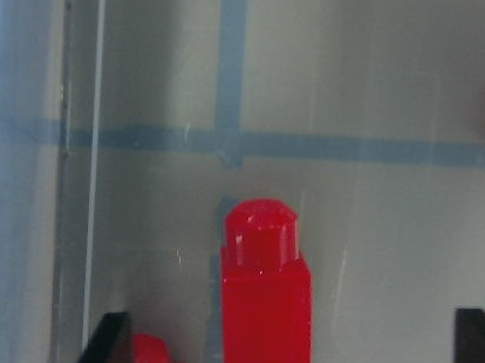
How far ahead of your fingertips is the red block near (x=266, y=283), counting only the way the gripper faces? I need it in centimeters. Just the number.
2.2
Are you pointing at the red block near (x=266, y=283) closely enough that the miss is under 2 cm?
Yes
